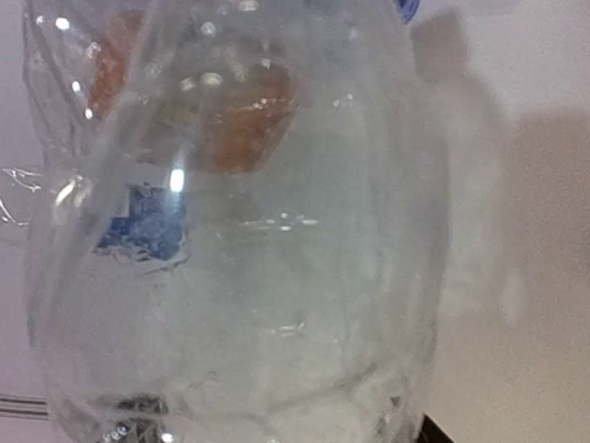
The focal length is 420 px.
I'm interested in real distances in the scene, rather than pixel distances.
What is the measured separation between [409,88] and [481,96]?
5.2 cm

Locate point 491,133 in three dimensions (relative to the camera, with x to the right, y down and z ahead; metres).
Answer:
(0.079, -0.035, 0.155)

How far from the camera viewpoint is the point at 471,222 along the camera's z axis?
0.16m

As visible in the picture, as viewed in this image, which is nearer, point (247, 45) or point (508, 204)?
point (508, 204)

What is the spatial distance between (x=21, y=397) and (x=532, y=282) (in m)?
0.83

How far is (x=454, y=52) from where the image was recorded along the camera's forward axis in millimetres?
173

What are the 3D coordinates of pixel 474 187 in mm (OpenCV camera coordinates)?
(73, -13, 162)

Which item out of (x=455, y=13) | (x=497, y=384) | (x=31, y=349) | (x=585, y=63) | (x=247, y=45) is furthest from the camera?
(x=31, y=349)

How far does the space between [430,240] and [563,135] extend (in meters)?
0.08

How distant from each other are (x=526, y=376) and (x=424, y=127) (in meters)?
0.12

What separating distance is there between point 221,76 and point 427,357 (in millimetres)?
213

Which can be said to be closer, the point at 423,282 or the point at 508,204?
the point at 508,204

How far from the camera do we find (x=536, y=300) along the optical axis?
13.2 centimetres

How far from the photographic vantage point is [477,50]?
16.2cm

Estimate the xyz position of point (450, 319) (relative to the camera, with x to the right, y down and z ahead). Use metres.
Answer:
(0.065, 0.041, 0.165)

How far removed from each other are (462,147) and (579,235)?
6.5 cm

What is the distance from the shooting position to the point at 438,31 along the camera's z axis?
7.18 inches

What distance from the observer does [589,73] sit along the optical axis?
0.12 metres

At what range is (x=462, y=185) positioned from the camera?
0.546 feet

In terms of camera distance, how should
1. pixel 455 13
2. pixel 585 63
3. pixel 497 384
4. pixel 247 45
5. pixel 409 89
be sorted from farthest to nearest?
pixel 247 45
pixel 409 89
pixel 455 13
pixel 497 384
pixel 585 63

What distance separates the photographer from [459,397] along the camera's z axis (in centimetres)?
15.4

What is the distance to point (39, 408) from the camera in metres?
0.64

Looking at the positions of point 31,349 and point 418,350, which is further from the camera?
point 31,349
